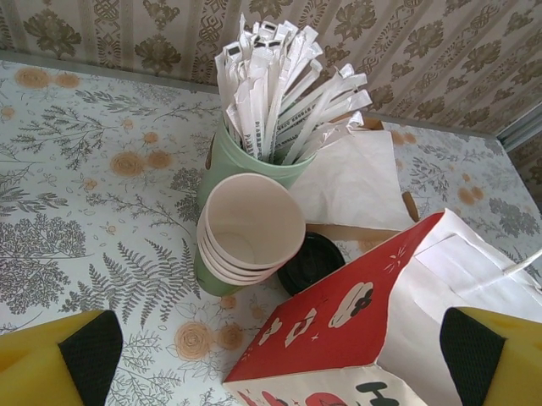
False or true: from the camera, it is false that the black lid is right of the green cup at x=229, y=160?
A. true
B. false
B
If the black lid were nudged slightly to the left from the camera's view, would the black lid and the green cup end up further apart or closer together?
A. further apart
B. closer together
B
